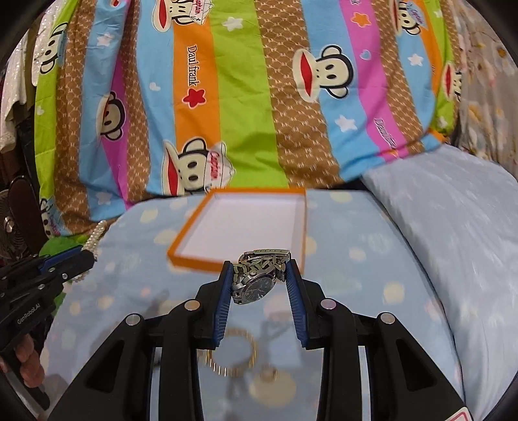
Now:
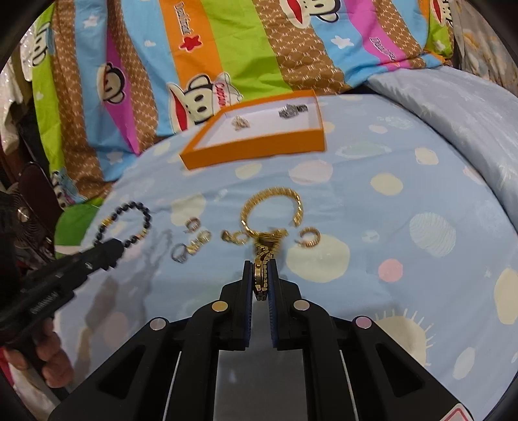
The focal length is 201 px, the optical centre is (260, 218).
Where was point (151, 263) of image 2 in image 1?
hidden
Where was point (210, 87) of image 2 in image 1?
[205, 154]
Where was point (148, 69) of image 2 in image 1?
[148, 116]
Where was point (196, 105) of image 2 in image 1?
[188, 172]
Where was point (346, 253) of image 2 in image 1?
[294, 387]
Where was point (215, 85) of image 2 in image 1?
[210, 152]
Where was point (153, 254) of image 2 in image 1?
hidden
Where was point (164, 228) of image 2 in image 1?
hidden
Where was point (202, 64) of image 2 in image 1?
[202, 127]
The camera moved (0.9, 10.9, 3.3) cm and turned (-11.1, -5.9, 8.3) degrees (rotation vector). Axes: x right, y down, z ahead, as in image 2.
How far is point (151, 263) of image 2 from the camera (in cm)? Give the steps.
Match in image 1: hidden, so can't triangulate
Depth by eye ≈ 19.5 cm
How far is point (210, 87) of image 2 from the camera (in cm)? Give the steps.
Match in image 1: (205, 154)
Lens distortion: too large to triangulate
Depth by eye ≈ 46.4 cm
